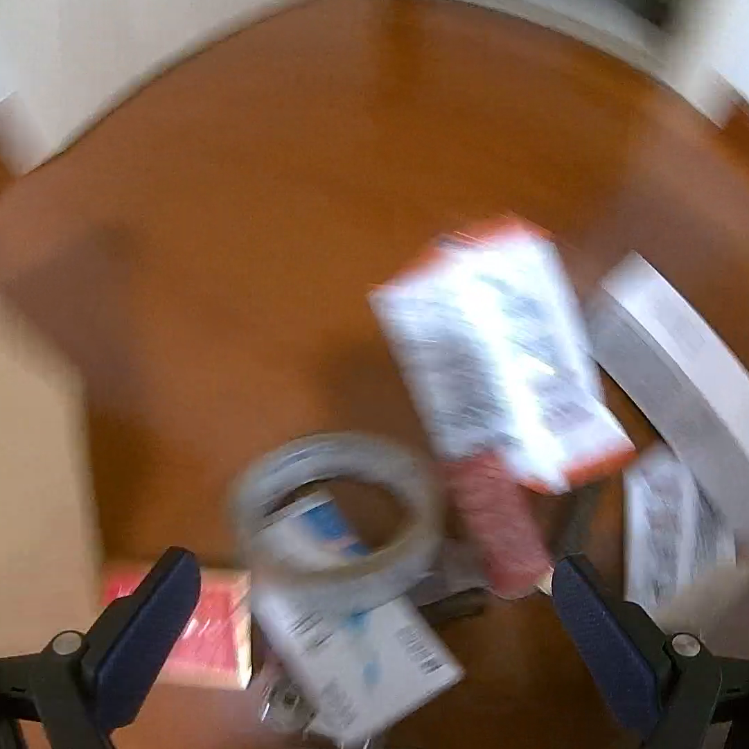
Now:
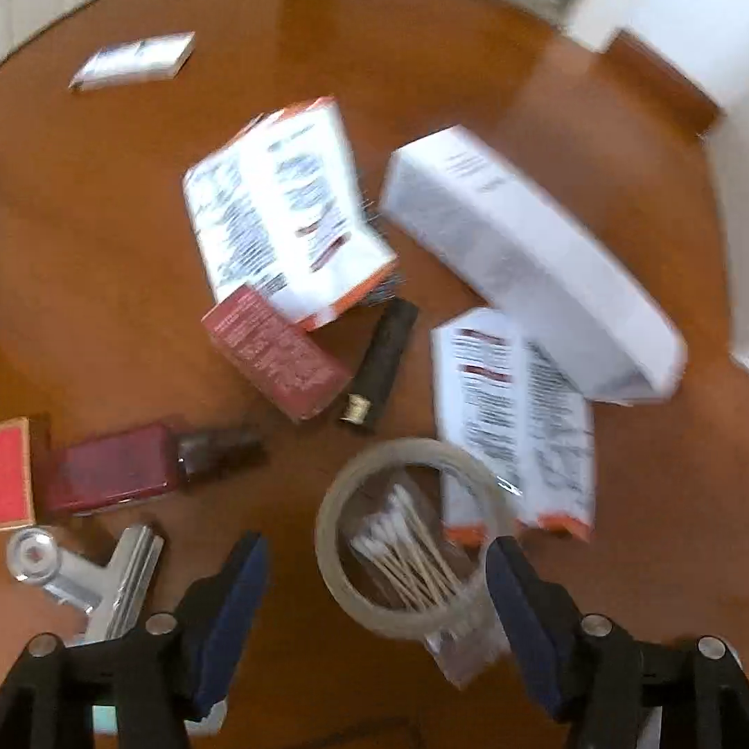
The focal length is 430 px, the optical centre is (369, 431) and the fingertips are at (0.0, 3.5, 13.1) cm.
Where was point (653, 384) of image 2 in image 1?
out of view
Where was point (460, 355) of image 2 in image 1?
[647, 511]
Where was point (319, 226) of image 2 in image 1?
[555, 389]
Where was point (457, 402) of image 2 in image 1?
[643, 557]
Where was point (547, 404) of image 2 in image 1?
[705, 550]
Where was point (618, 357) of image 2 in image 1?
out of view
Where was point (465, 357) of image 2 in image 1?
[651, 513]
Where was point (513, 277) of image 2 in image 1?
[694, 431]
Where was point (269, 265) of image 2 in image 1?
[504, 423]
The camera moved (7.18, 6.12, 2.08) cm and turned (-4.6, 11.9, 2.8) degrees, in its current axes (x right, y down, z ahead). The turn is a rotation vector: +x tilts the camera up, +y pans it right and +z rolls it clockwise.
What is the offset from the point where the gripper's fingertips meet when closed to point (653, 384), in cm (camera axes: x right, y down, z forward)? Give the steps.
In image 1: out of view, so can't triangulate
Depth by eye ≈ 19.0 cm
Right of the camera ≈ 14.9 cm
Down from the camera ≈ -2.5 cm
Offset = (right, down, depth) - fingertips = (14.9, -2.5, 19.0) - (0.0, 3.5, 13.1) = (14.9, -6.0, 5.9) cm
Between the fingers? no
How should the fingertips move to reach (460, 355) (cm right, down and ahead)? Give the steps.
In image 1: (647, 511)
Lens distortion: too large to triangulate
Depth by eye ≈ 23.1 cm
Right of the camera ≈ 5.0 cm
Down from the camera ≈ -4.2 cm
Offset = (right, down, depth) - fingertips = (5.0, -4.2, 23.1) - (0.0, 3.5, 13.1) = (5.0, -7.7, 10.0) cm
Between the fingers? no
